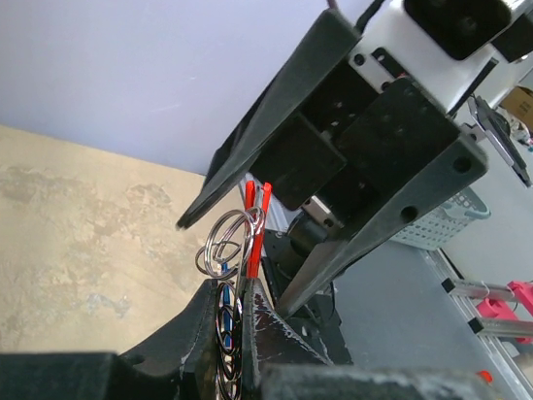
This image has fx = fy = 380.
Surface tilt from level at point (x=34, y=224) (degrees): 0 deg
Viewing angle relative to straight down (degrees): 59 deg
